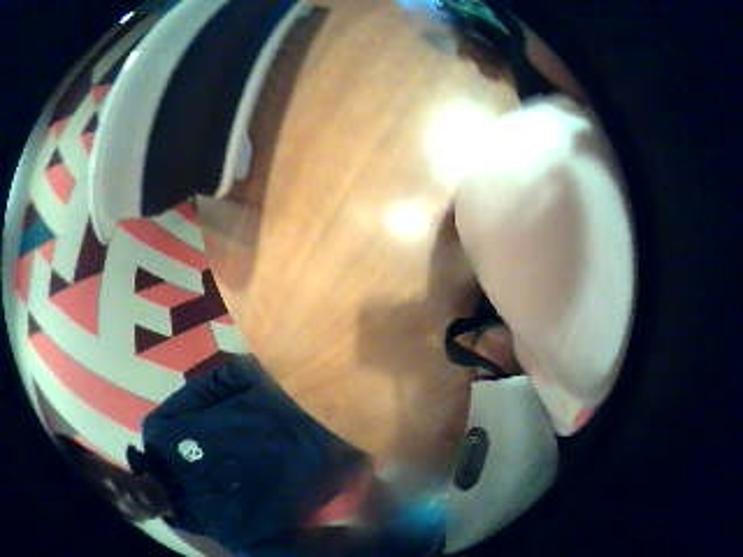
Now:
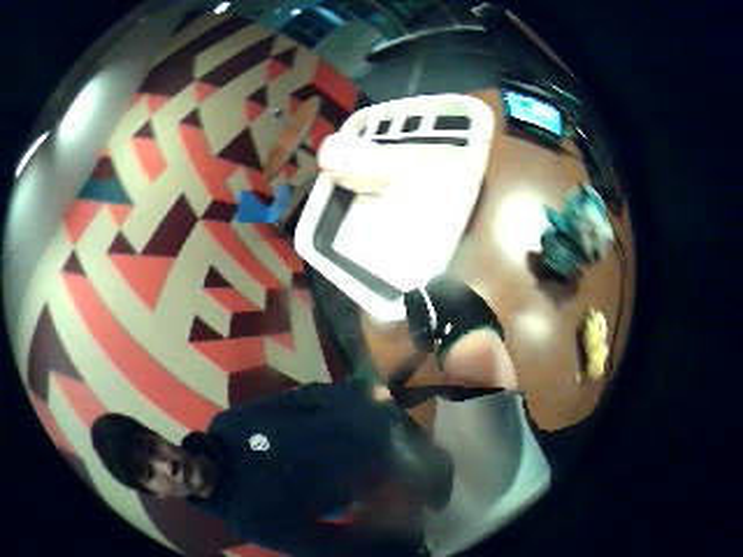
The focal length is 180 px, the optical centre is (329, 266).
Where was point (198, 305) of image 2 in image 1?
[135, 313]
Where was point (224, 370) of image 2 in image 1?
[177, 371]
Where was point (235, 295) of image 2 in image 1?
[169, 289]
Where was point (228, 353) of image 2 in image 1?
[177, 353]
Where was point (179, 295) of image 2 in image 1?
[116, 310]
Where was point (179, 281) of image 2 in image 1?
[112, 295]
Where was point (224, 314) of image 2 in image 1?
[162, 313]
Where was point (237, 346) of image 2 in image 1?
[184, 342]
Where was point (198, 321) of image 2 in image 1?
[140, 329]
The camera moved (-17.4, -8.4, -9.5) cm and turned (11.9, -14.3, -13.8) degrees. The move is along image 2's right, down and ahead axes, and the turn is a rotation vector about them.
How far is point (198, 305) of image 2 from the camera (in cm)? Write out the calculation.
Same point in image 1: (135, 313)
Lens distortion: too large to triangulate
Depth ≈ 117.6 cm
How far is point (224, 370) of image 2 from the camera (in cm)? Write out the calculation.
Same point in image 1: (177, 371)
Lens distortion: too large to triangulate
Depth ≈ 97.4 cm
